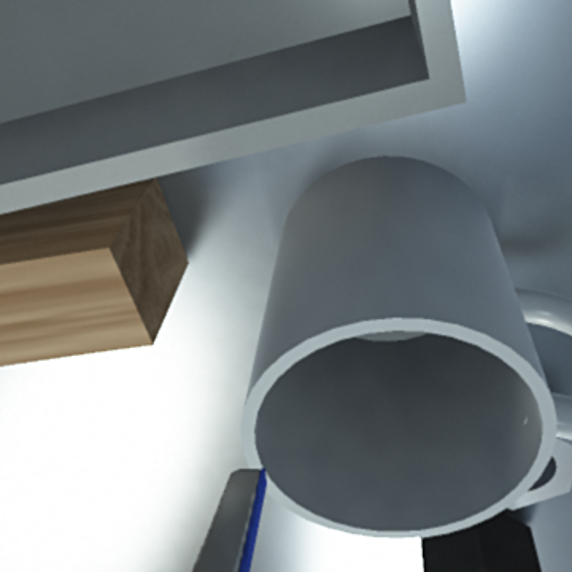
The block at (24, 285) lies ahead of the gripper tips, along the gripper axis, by 5.5 cm.
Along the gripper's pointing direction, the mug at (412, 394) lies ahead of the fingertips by 7.0 cm.
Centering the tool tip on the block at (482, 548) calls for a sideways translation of 3.1 cm to the right.
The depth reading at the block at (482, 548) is 24.7 cm.
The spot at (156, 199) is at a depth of 18.8 cm.
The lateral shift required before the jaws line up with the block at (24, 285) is 10.0 cm to the left.
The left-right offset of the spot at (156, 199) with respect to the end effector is 7.7 cm to the left.
